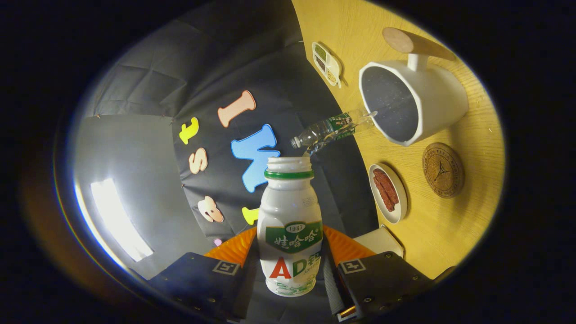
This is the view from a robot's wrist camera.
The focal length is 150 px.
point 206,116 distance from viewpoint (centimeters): 86.2
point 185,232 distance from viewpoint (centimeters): 104.1
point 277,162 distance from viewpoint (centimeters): 10.8
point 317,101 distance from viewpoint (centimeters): 69.4
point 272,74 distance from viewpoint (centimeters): 72.2
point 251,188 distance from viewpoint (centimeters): 82.0
